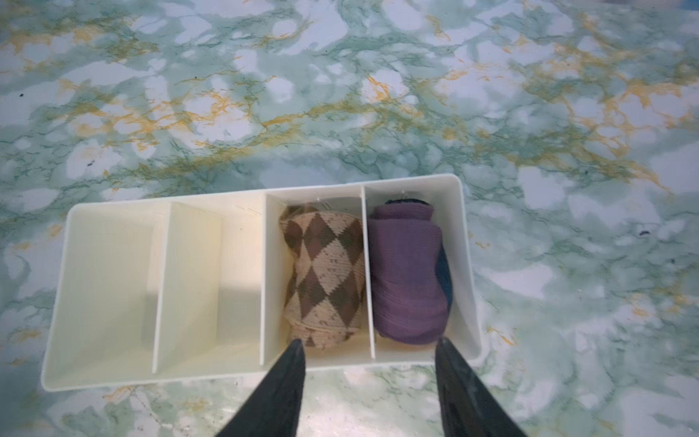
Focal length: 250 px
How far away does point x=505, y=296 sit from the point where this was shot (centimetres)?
22.5 centimetres
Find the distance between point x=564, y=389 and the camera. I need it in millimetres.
210 millimetres
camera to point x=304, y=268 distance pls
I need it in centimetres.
18.0 centimetres
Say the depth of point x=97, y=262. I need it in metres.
0.193 metres
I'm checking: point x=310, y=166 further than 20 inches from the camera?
No
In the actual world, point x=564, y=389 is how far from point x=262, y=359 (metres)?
0.248 metres
